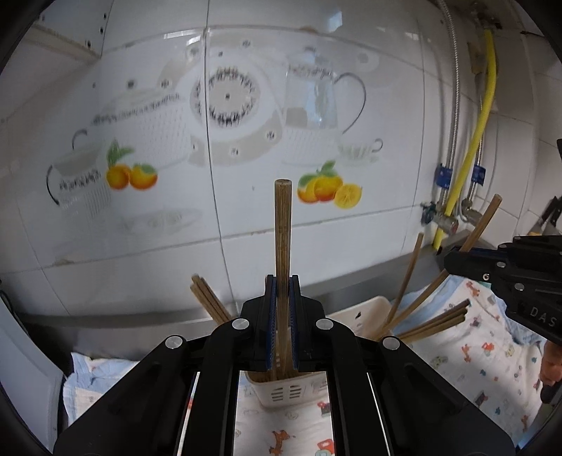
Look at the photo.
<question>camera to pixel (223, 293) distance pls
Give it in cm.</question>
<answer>29.8 centimetres</answer>
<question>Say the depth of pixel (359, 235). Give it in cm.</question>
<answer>33.1 centimetres</answer>
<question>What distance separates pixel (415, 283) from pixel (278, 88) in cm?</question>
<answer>48.0 centimetres</answer>
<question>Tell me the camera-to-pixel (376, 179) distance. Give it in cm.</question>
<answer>29.5 centimetres</answer>
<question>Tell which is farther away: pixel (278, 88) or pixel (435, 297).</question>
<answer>pixel (435, 297)</answer>
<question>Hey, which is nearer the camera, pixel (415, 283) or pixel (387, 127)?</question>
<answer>pixel (387, 127)</answer>
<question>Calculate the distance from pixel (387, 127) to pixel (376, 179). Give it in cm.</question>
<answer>8.1 centimetres</answer>
